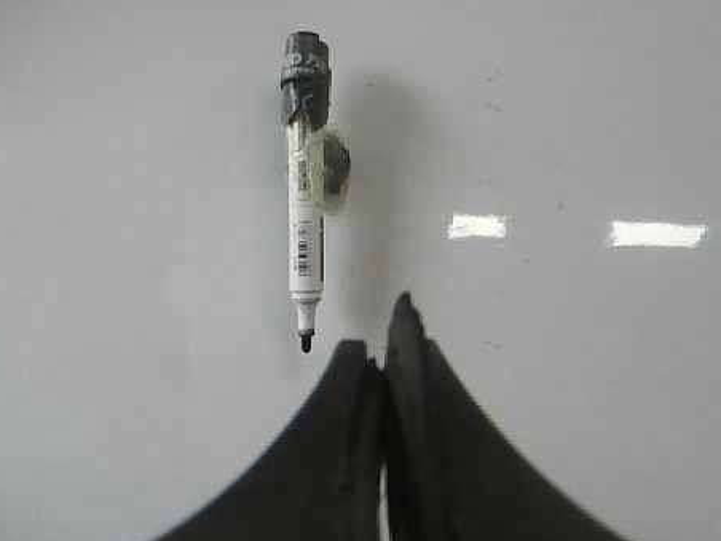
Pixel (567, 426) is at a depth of 346 mm.
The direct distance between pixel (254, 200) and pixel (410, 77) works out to 91 mm.
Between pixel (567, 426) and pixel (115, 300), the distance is 208 mm.
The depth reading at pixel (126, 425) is 358 mm.
